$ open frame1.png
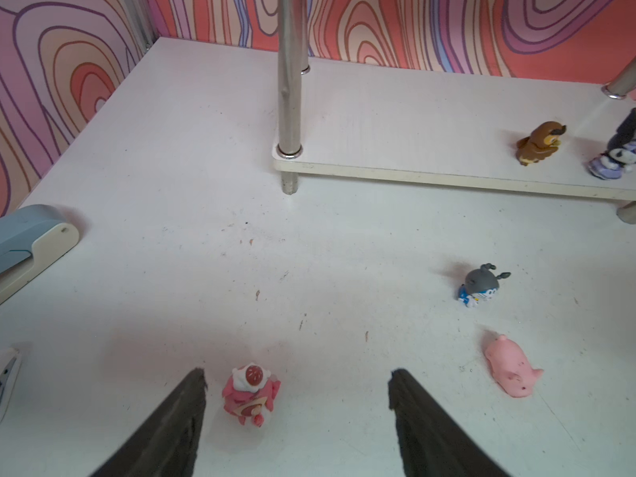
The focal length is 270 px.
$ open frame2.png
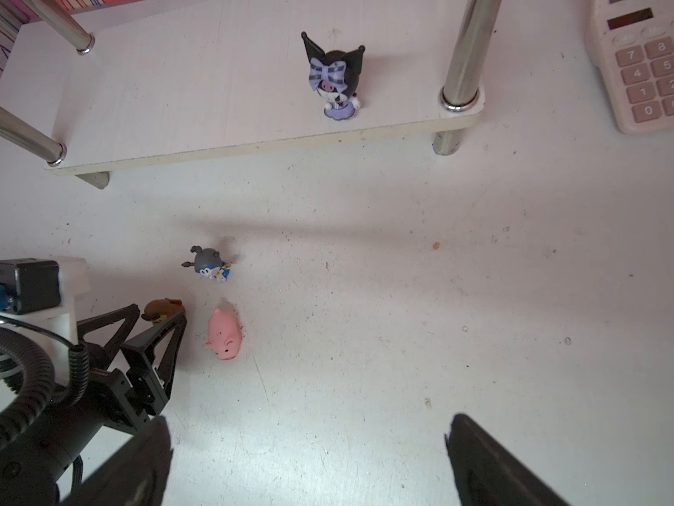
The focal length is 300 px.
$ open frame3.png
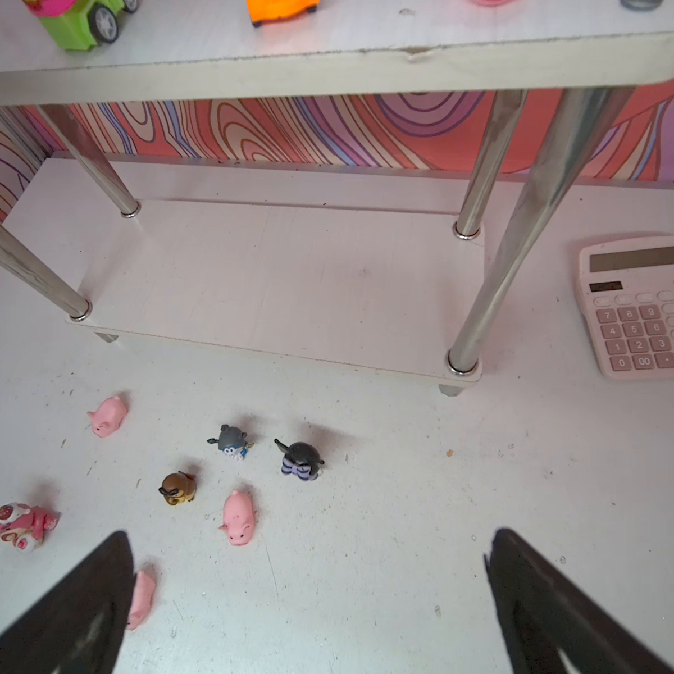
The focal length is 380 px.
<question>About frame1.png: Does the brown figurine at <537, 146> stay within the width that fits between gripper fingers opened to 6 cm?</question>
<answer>Yes</answer>
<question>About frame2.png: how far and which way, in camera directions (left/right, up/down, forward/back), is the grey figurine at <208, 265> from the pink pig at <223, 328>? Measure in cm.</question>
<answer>Left 1.8 cm / up 6.2 cm / forward 0.9 cm</answer>
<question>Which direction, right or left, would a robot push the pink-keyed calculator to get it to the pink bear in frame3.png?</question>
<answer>Left</answer>
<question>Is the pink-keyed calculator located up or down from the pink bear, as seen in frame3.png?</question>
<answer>Up</answer>
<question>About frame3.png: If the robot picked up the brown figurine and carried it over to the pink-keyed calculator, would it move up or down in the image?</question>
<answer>Up</answer>
